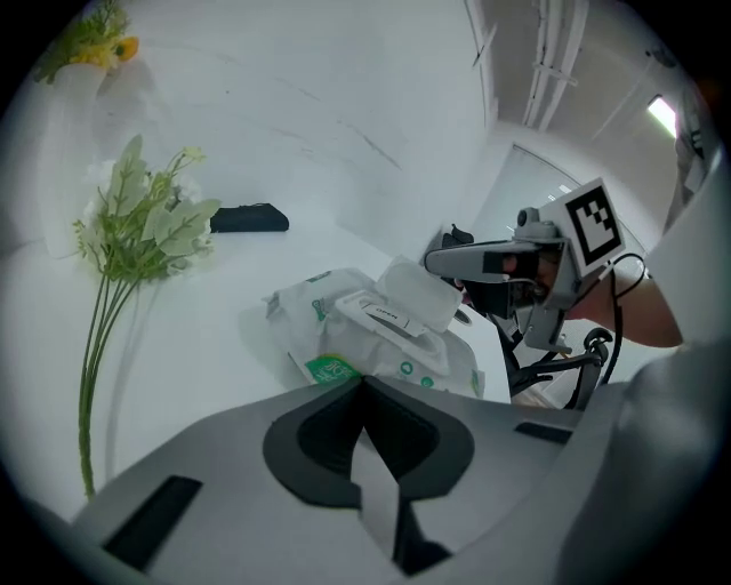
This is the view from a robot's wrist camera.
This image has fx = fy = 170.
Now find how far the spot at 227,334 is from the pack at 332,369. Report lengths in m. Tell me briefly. ~0.090 metres
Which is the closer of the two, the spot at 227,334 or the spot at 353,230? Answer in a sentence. It's the spot at 227,334.
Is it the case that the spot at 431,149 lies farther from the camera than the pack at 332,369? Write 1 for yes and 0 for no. 1
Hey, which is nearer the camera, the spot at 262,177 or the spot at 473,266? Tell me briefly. Should be the spot at 473,266.
